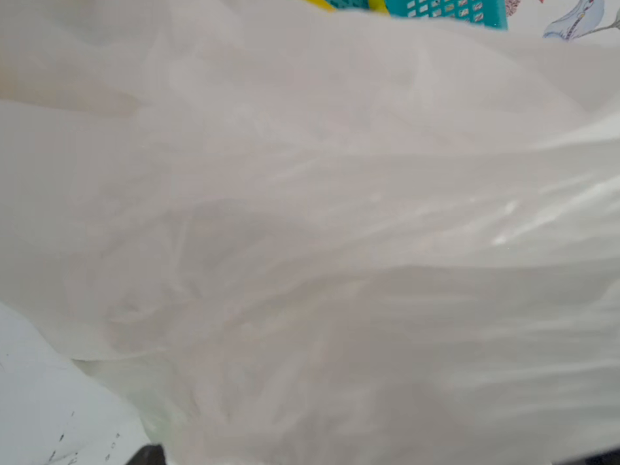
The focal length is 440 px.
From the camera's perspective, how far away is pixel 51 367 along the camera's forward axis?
0.245m

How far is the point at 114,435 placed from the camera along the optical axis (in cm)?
26.0

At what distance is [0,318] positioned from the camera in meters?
0.234

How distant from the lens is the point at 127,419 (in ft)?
0.871

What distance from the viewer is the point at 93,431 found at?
25.4 cm

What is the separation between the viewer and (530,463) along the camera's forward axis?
119mm
